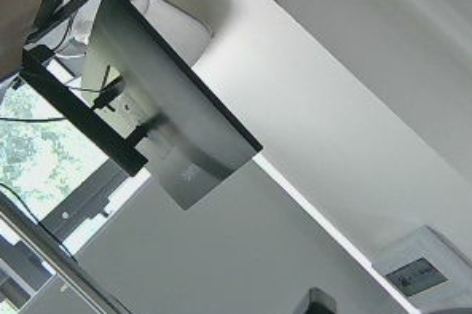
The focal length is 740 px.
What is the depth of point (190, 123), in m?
1.114
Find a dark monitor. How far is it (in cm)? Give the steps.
Pixel: (153, 99)
Endpoints: (91, 33), (223, 178)
Span in the image = √((223 − 91)² + (178 − 33)²) = 196 px
Physical span ≈ 30.9 cm
Distance from the camera = focal length × physical span ÷ span in the image = 740 × 30.9 ÷ 196 = 116.7 cm
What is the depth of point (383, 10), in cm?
255.7
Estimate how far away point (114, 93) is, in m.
1.264
